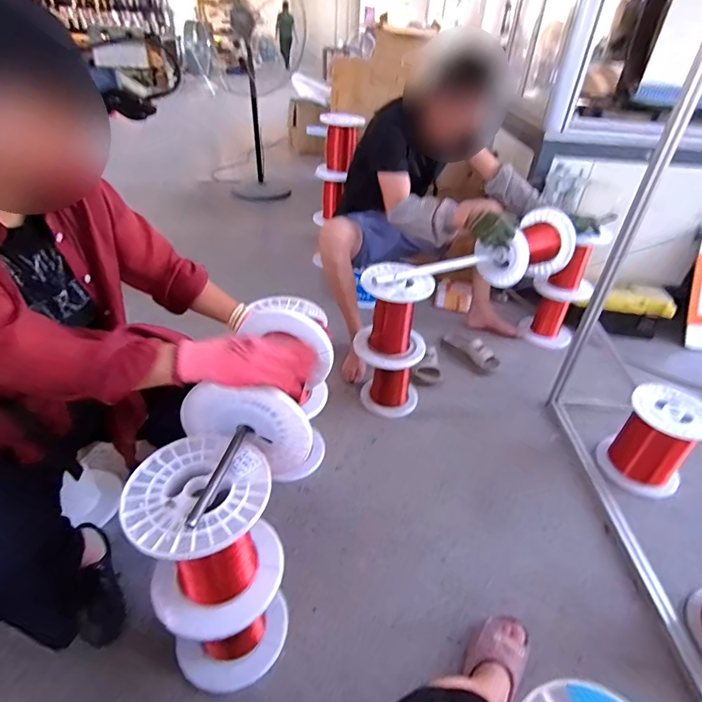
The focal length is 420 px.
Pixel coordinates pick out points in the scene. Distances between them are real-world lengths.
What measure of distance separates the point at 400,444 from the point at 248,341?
76.6cm

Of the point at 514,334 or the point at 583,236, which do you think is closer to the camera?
the point at 583,236

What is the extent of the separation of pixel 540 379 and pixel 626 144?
87.9 cm

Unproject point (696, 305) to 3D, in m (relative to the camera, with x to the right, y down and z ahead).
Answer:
(1.354, -0.177, 1.645)

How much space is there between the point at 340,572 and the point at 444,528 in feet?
0.90

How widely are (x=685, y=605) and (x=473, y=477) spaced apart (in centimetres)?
51.0

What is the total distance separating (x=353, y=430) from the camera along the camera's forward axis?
1268mm

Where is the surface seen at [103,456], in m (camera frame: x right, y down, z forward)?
(-0.668, 0.286, 1.147)

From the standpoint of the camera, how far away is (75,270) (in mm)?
727

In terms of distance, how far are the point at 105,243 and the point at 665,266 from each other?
1.98 m

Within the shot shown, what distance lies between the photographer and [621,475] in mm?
1149

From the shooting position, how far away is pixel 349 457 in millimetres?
1195

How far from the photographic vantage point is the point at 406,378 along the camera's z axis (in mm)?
1316

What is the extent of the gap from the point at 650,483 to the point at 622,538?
0.22m

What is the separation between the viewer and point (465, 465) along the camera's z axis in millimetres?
1209

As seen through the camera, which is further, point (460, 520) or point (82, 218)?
point (460, 520)

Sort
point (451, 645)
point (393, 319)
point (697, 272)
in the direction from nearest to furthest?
point (451, 645)
point (393, 319)
point (697, 272)

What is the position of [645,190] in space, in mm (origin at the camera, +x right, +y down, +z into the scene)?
(698, -380, 1001)

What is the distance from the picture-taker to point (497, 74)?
1.36 m

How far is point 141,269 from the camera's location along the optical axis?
0.81m

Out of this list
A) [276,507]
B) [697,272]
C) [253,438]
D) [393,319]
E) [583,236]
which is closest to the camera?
[253,438]

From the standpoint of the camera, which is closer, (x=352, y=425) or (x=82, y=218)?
(x=82, y=218)

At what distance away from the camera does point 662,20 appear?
1.50 meters
